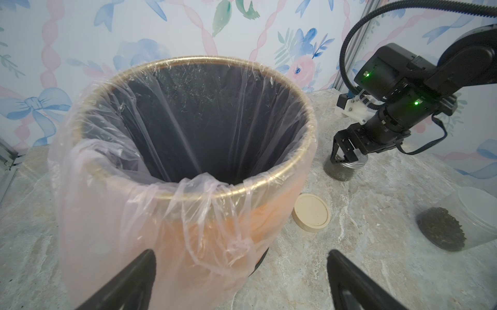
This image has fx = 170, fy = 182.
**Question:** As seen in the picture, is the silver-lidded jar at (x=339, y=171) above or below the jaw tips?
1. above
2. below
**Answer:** 1.

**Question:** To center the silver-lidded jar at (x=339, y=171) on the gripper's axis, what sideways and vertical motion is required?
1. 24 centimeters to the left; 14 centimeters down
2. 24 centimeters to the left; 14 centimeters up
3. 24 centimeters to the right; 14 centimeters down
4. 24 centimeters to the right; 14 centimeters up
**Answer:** 3.

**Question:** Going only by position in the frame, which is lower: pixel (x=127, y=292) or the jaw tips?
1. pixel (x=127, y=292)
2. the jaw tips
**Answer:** 1.

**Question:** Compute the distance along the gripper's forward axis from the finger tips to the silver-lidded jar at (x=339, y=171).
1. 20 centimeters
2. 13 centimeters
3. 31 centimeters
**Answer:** 3.

